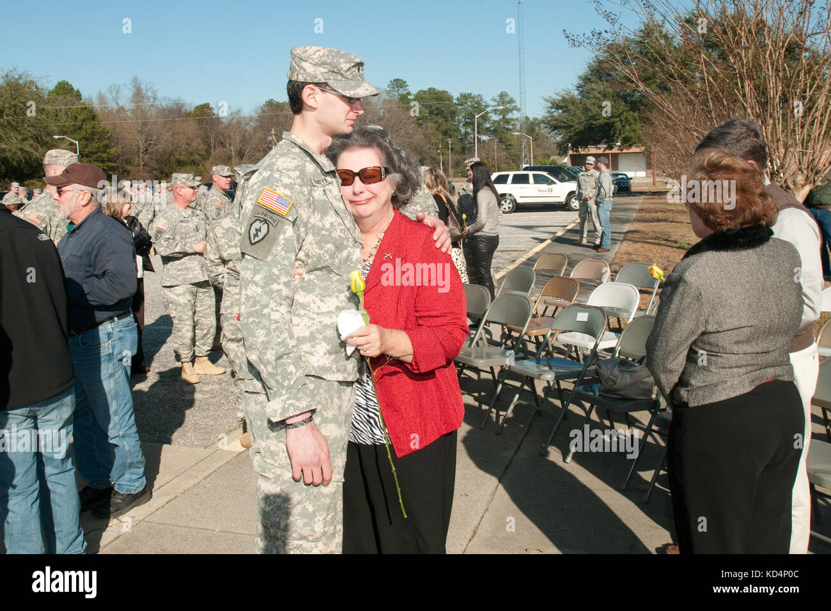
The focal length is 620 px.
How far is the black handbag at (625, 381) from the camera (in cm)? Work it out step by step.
Endpoints: (598, 377), (653, 377)
Actual span: about 36.0 cm
Span in pixels = 653 - 598 = 55 px
Depth = focal length * actual span / span in pixels = 620 * 36.0 / 55 = 405.8 cm
